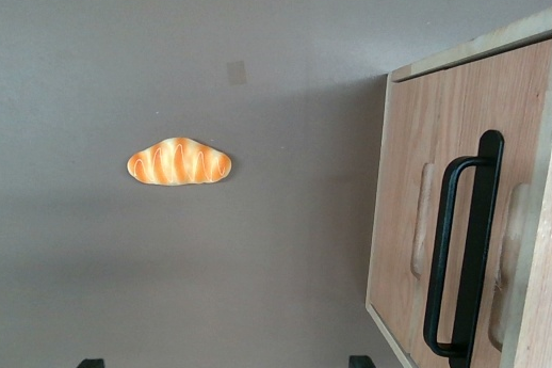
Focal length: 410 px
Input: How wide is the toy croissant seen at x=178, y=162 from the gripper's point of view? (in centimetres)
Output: Around 6.1 cm across.
